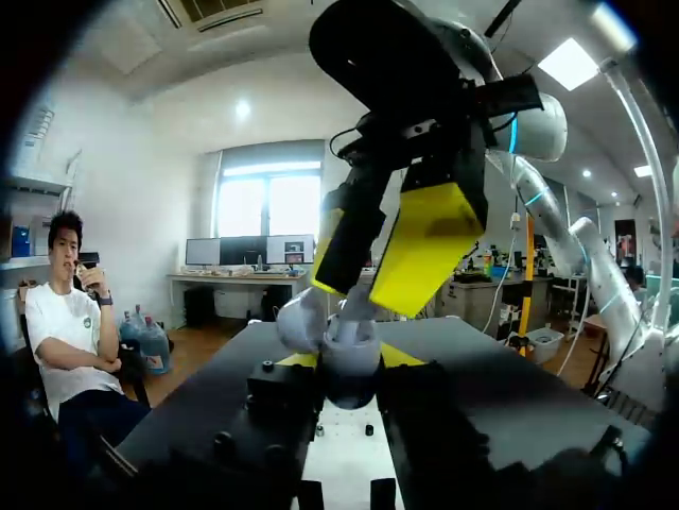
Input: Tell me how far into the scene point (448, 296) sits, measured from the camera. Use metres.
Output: 1.641 m
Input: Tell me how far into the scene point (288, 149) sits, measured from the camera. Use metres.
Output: 2.728 m
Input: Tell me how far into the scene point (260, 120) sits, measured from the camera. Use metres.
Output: 2.119 m
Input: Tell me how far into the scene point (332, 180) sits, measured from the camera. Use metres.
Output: 2.784 m
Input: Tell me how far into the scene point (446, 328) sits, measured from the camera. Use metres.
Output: 0.584 m
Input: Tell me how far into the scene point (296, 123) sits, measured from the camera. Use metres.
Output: 2.300 m
